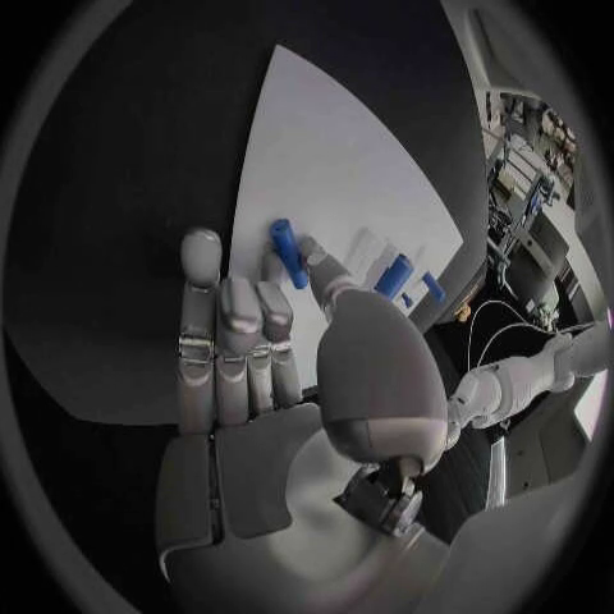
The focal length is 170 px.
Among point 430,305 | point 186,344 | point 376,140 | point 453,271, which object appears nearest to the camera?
point 186,344

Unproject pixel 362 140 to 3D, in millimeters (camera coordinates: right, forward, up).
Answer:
(42, 93, 92)

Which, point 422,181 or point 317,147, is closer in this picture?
point 317,147

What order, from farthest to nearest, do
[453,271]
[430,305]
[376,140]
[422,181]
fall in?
[430,305], [453,271], [422,181], [376,140]

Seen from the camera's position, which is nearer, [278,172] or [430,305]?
[278,172]

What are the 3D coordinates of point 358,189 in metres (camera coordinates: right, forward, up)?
(0.044, 0.117, 0.072)

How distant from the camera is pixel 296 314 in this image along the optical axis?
0.598 feet

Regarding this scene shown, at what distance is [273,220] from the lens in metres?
0.111

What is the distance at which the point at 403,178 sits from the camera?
0.399 ft

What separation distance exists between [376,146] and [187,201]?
133 mm

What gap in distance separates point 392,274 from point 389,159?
9.0 cm

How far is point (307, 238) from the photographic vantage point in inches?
5.03

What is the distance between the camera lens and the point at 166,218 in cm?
8.3

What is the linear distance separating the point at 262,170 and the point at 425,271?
0.275 meters

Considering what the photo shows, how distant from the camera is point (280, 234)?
10.8 centimetres

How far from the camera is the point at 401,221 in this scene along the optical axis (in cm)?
15.2

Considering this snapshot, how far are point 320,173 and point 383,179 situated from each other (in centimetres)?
5.8

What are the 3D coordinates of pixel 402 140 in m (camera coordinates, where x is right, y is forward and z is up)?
(0.080, 0.099, 0.106)

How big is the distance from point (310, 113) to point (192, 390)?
5.34 inches

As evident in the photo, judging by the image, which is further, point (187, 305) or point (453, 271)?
point (453, 271)

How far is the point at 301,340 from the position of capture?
223mm

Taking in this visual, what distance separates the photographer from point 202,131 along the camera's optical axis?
0.064 metres

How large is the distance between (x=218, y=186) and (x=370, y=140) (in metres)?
0.105
